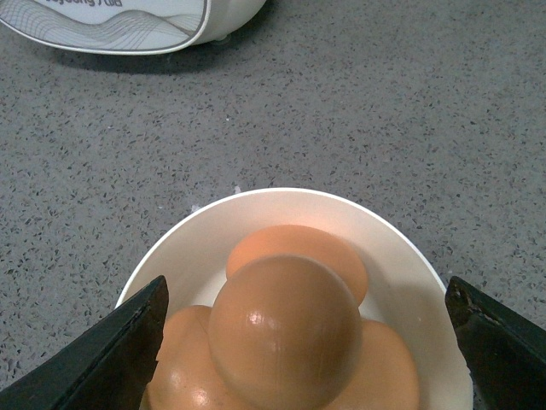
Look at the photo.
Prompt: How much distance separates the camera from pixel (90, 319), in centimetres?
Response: 15.6

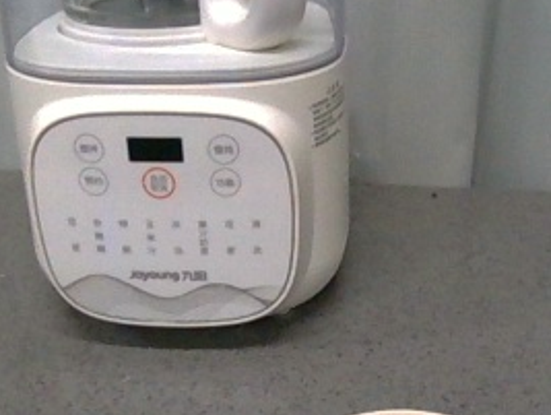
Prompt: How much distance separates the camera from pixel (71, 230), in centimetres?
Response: 46.9

